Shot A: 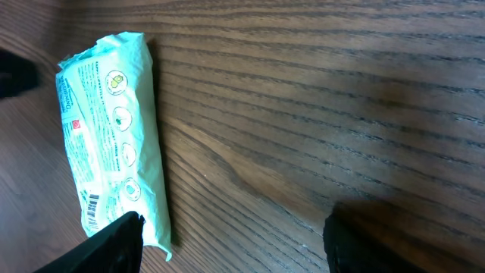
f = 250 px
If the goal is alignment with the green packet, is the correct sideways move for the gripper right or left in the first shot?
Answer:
left
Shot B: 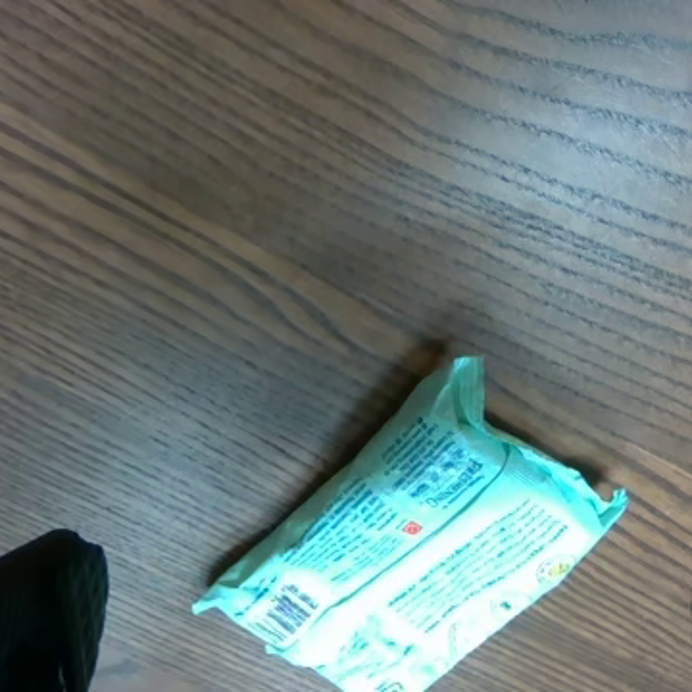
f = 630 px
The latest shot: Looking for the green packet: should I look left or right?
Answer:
right
